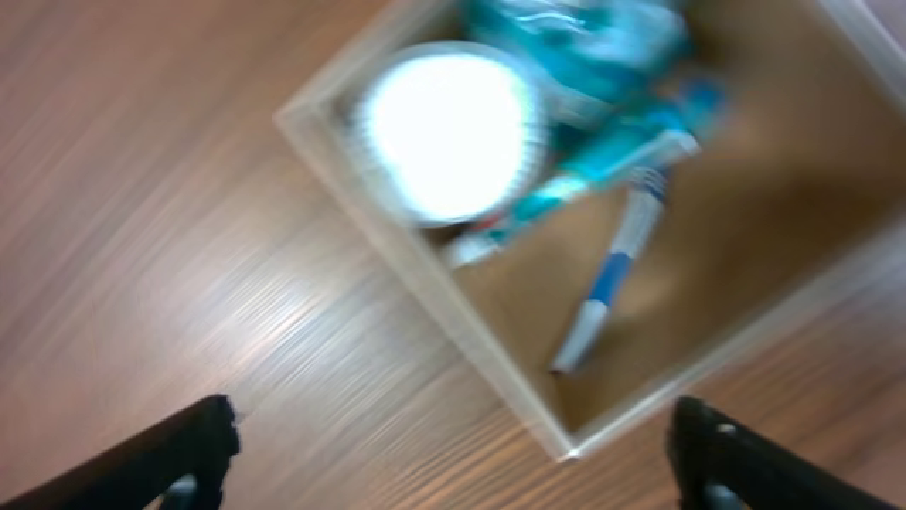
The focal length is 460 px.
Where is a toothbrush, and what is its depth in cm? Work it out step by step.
Position in the image: (649, 189)
Edges: (570, 371), (658, 170)
Size in the image = sqrt((658 - 570)**2 + (371 - 170)**2) = 219 px
Real size ~ 13.2 cm
Distance from the camera = focal length * real size / size in the image = 460 * 13.2 / 219 = 27.7 cm
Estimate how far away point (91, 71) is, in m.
0.32
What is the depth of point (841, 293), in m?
0.26
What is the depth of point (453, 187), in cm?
20.7
